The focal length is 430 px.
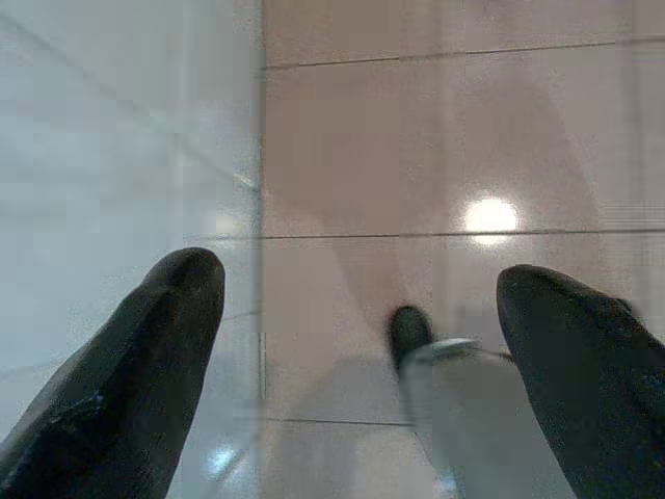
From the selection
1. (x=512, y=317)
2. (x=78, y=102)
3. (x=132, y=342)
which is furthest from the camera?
(x=78, y=102)

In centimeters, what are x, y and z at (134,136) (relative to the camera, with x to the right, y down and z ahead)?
(-16.7, -9.4, 35.3)

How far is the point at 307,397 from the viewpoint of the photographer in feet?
2.137

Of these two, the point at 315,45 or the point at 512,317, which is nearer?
the point at 512,317

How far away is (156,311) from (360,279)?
0.584m

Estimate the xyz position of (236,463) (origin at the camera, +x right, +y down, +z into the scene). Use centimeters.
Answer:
(-14.2, 31.1, 61.4)

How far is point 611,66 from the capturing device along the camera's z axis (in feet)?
2.061

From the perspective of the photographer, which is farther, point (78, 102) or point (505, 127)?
point (505, 127)

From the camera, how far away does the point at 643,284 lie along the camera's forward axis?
0.603m

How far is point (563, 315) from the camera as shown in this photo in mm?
78

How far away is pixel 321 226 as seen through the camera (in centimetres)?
66.1

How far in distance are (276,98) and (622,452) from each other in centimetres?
68.6

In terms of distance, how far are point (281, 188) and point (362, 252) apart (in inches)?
6.40

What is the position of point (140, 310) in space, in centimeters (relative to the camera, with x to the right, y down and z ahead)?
(-3.3, 1.0, 7.1)

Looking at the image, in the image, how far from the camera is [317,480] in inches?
25.40

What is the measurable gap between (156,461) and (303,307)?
1.938ft

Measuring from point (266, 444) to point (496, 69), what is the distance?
67.7 cm

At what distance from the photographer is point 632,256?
0.606 meters

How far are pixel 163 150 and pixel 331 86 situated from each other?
1.168 ft

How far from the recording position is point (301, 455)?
2.128 feet

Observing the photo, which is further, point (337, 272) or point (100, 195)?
point (337, 272)

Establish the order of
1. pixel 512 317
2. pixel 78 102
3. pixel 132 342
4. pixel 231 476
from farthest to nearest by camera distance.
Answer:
pixel 231 476, pixel 78 102, pixel 512 317, pixel 132 342

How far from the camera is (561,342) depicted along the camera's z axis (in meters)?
0.079
